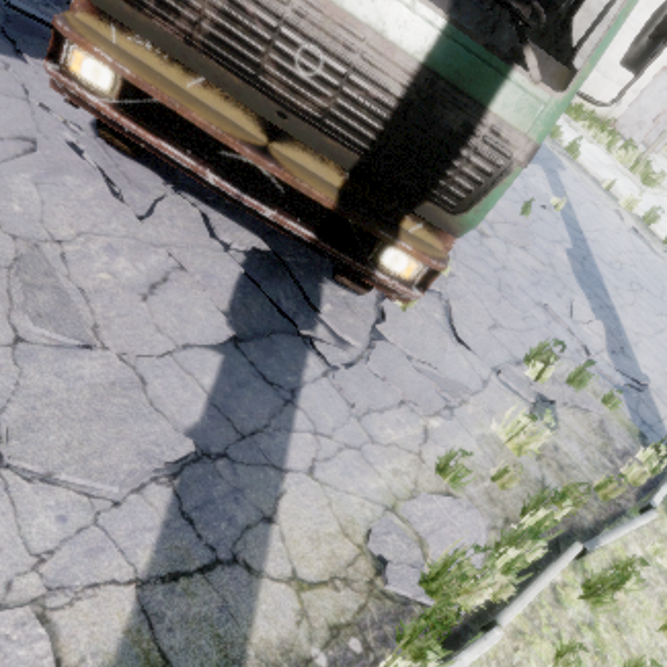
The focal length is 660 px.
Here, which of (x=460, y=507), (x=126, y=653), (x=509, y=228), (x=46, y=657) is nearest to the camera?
(x=46, y=657)

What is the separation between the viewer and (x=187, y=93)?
4396 millimetres

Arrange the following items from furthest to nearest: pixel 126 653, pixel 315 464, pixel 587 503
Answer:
pixel 587 503
pixel 315 464
pixel 126 653

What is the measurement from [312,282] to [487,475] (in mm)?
2324

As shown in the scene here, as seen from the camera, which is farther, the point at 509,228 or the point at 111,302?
the point at 509,228

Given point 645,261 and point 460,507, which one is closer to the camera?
point 460,507

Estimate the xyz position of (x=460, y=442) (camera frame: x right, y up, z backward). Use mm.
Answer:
(1092, -962, -5646)

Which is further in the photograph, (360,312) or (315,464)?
(360,312)

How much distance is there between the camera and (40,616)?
2.82 m

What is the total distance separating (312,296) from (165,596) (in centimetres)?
323

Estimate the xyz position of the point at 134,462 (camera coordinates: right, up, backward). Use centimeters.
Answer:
(-113, -74, -361)

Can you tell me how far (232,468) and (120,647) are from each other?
138 cm

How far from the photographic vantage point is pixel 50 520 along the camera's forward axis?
3.19m

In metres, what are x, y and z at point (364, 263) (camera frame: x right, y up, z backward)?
(0.20, 0.46, -4.66)

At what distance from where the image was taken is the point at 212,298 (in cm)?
519

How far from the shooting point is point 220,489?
12.8ft

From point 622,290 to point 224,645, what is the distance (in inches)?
399

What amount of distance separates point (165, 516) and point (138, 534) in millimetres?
208

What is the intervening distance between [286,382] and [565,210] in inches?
386

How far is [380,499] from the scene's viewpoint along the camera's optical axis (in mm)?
4589

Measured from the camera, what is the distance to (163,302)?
4.81 meters

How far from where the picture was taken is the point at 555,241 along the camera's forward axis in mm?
11350

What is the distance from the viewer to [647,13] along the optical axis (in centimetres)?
2045
